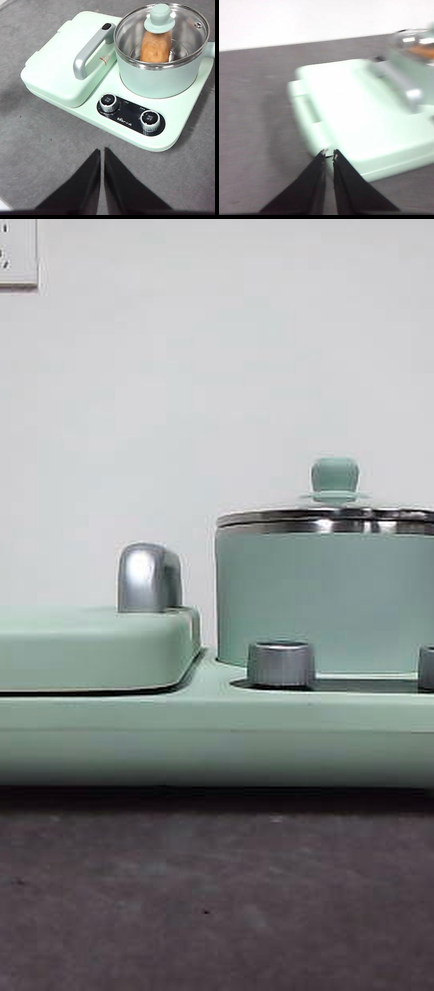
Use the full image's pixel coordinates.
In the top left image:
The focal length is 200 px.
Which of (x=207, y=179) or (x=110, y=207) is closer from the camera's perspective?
(x=110, y=207)

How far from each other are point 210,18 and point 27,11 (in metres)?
0.63

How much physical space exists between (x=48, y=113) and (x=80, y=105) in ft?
0.38

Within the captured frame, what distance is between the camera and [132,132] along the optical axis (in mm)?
357

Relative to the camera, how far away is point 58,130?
450 mm

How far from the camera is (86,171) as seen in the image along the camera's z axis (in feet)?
0.30

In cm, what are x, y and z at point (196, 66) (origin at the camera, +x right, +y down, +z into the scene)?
(14.8, -6.8, 34.4)

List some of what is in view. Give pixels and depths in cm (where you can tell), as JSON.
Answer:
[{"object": "orange-brown potato", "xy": [155, 47], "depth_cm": 34.5}, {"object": "flat green griddle cover", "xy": [66, 66], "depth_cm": 42.7}, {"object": "small steamer", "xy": [157, 76], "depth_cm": 32.9}, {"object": "glass lid", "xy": [161, 33]}]

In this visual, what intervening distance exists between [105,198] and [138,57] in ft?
0.88

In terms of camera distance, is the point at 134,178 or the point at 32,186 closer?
the point at 134,178

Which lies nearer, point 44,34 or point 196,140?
point 196,140

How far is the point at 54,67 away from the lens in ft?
1.42

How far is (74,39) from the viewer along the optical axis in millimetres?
471

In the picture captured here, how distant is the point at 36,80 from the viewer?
42.6cm

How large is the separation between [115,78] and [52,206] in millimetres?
378

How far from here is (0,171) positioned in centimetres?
42.0

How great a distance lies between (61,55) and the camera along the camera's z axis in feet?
1.48

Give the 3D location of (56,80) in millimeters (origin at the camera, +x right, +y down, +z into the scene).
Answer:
(-105, -57, 414)
